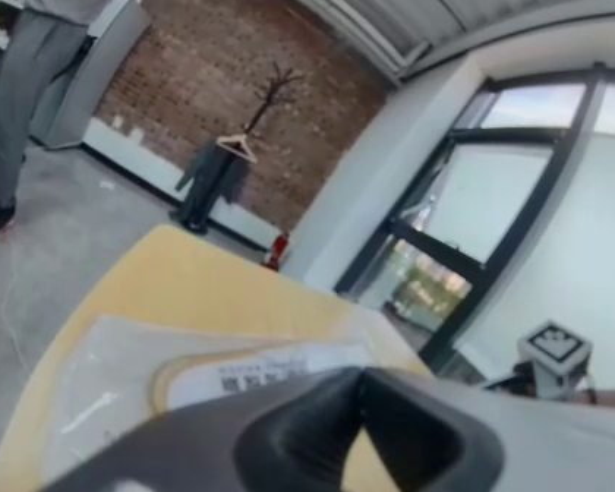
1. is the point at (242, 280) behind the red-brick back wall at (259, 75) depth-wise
No.
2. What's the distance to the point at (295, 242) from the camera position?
~2.28 m.
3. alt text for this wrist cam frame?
Tilted wide-angle view from a gripper over a table, in a room with a brick wall and large windows.
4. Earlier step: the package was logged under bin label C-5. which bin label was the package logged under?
C-5
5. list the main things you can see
A table with a clear plastic package on it, a dark gripper, a coat stand with a hanger, a person's legs, a red object on the floor, windows and a cube with a black-and-white marker.
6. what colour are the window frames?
The window frames are dark, close to black.
